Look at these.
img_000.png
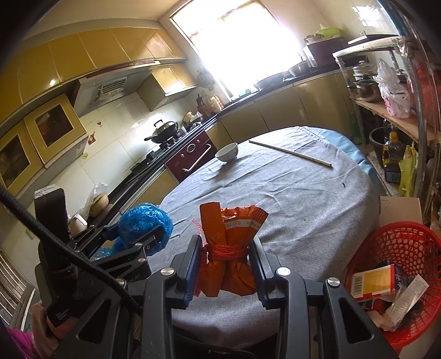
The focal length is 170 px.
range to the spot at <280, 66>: 146.1 cm.
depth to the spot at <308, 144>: 50.3 cm.
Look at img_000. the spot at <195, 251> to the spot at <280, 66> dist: 214.0 cm.
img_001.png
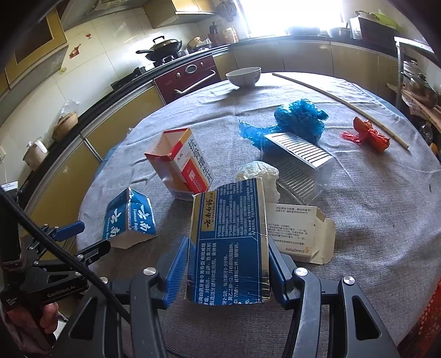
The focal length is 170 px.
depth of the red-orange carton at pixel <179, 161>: 16.5 cm.
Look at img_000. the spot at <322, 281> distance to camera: 19.1 cm.
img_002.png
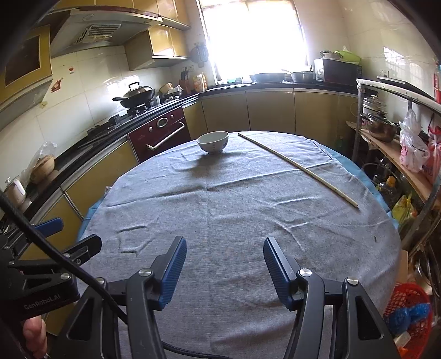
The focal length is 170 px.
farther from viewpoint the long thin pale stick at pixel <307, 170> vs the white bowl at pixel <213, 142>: The white bowl.
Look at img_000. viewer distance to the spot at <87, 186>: 102.2 cm.
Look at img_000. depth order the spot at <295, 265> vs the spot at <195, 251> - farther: The spot at <295, 265>.
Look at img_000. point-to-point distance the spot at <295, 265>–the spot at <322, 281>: 5.6 cm.
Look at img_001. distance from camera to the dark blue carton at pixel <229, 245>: 10.7 cm.
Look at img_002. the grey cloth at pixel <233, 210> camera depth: 35.5 cm.
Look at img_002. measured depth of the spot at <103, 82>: 90.5 cm.
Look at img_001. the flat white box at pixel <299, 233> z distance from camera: 12.9 cm.
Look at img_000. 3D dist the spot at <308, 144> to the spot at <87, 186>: 146.2 cm.
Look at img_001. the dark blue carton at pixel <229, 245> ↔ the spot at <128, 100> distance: 74.6 cm.
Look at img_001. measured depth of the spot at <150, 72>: 59.6 cm.
